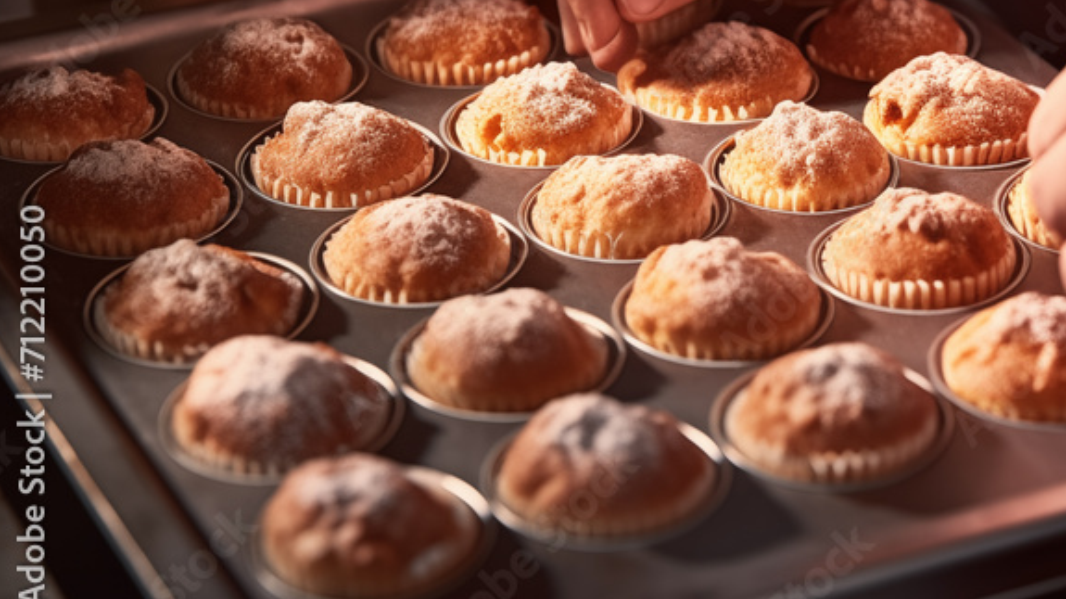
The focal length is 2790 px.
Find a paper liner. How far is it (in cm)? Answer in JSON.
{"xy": [199, 349], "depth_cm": 67.4}
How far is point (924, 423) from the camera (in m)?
0.66
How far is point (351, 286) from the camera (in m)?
0.71
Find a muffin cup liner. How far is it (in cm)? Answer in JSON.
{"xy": [633, 531], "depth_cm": 62.0}
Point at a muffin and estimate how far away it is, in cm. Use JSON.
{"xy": [603, 470], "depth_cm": 62.0}
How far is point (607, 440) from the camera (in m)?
0.63
